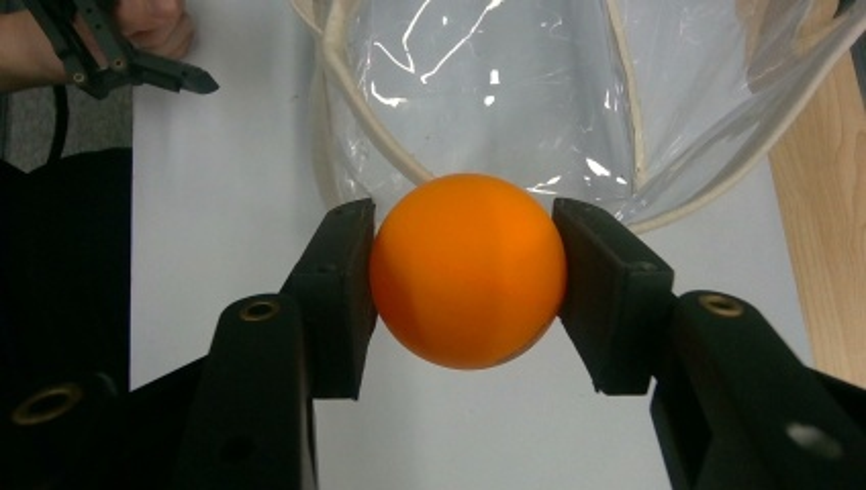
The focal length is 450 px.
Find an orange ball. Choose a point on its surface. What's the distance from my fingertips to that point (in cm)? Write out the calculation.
Where the fingertips would meet: pixel (467, 270), depth ≈ 11.2 cm
Orange ball: pixel (466, 258), depth ≈ 8.8 cm
Forward = object depth - fingertip depth = 8.8 - 11.2 = -2.4 cm
Right of the fingertips ≈ -0.2 cm
Down from the fingertips ≈ -0.4 cm
Distance = √(forward² + right² + down²) = √((-2.4)² + (-0.2)² + (-0.4)²) = 2.4 cm
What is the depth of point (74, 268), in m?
0.437
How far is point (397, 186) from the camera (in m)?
0.347
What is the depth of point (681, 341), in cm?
7.0
